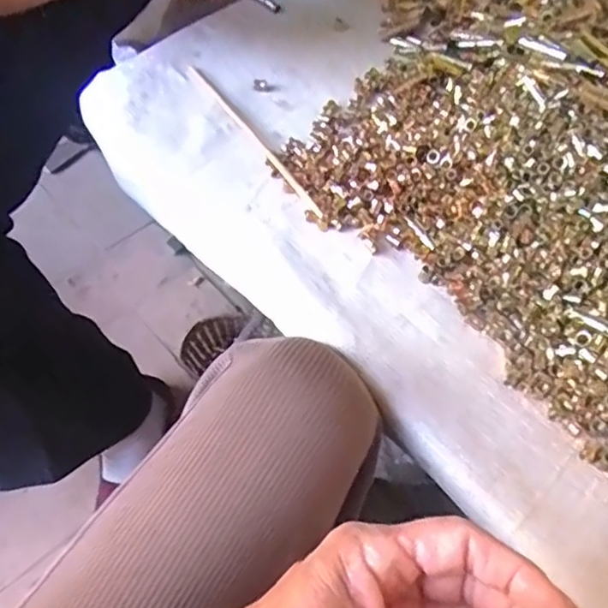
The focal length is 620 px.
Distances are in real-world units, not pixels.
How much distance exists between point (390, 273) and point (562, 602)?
0.847 ft

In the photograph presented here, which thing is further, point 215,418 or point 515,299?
point 515,299

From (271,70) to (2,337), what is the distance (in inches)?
14.59

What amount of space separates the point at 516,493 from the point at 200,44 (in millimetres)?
467

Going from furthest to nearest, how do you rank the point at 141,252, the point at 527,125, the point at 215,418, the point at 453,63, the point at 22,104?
the point at 141,252
the point at 22,104
the point at 453,63
the point at 527,125
the point at 215,418

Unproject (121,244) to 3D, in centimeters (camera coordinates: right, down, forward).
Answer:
(-29.2, -9.5, 99.1)

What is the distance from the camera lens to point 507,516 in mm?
352

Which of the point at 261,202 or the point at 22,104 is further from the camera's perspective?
the point at 22,104

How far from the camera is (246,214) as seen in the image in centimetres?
47.1

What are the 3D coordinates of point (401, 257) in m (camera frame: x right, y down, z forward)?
(0.070, -0.034, 0.450)

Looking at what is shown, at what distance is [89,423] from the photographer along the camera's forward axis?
667 mm

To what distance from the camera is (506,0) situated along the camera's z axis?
0.583m

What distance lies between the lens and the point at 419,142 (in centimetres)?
47.0

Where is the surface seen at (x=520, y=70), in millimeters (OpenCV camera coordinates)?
(174, -188, 500)

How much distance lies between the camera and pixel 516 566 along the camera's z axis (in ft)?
0.763

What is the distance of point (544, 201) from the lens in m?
0.435

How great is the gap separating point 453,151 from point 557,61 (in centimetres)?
11.6

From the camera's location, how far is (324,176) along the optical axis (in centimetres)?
47.6

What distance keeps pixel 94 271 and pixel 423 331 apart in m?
0.687

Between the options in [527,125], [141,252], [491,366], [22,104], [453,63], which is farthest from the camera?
[141,252]

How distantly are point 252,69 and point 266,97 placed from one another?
0.040 m

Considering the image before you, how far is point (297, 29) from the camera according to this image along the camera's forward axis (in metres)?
0.608

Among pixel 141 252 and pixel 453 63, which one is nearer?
pixel 453 63
